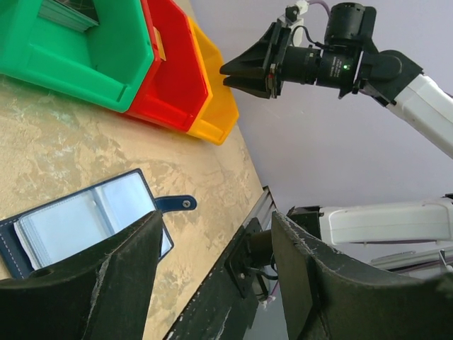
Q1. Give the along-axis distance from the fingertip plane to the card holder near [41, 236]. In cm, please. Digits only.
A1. 1.7

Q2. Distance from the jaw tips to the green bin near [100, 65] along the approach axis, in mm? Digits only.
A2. 210

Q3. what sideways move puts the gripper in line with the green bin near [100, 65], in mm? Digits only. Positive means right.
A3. -135

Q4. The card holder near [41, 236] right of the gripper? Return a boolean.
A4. False

